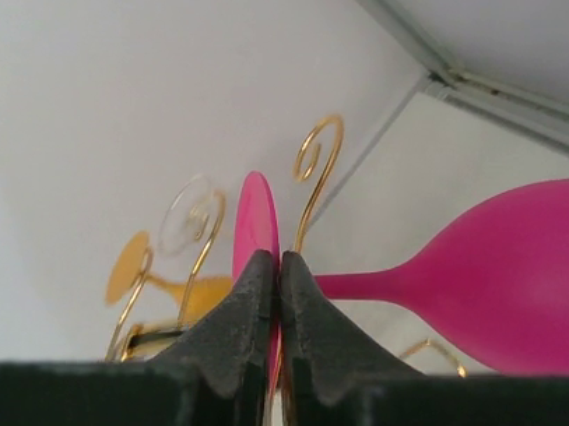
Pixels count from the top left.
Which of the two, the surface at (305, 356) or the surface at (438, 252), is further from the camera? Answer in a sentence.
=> The surface at (438, 252), it's more distant.
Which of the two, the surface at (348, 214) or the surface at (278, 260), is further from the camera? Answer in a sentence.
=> The surface at (348, 214), it's more distant.
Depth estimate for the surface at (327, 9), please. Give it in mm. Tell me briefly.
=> 694 mm from the camera.
